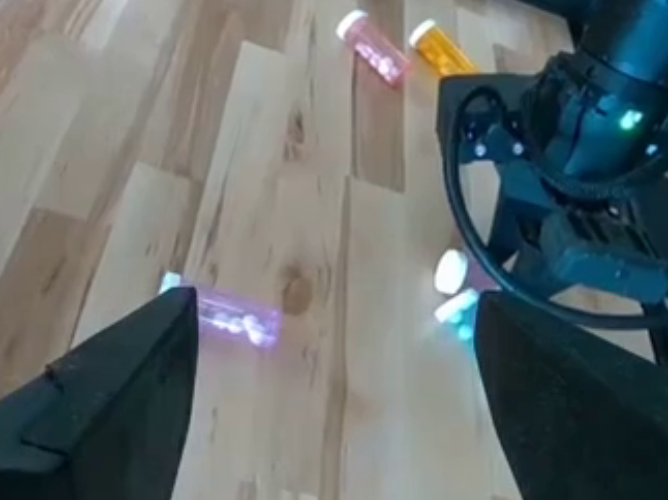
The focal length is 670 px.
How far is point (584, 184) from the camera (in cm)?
34.8
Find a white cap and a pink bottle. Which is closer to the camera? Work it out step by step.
White cap: pixel (453, 265), depth ≈ 41.5 cm
Pink bottle: pixel (356, 32), depth ≈ 51.6 cm
Comparison: 41.5 < 51.6
Answer: white cap
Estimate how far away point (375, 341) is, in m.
0.379
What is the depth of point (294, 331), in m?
0.366
